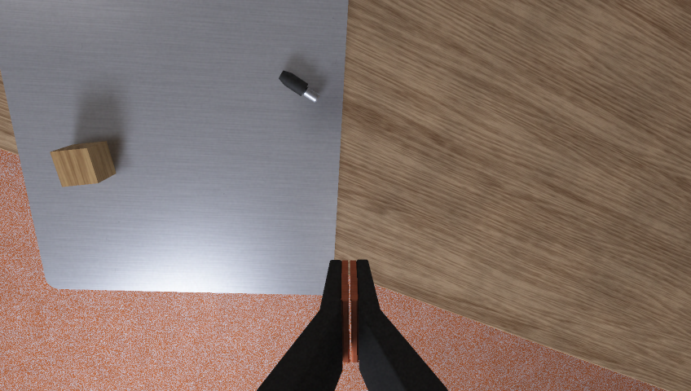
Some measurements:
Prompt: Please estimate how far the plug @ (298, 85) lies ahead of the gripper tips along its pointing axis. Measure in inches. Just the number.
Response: 9.2

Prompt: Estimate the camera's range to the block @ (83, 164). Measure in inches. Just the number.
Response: 13.2

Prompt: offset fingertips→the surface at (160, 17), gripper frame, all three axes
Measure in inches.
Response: 6.2 to the left, 4.1 up and 9.5 forward

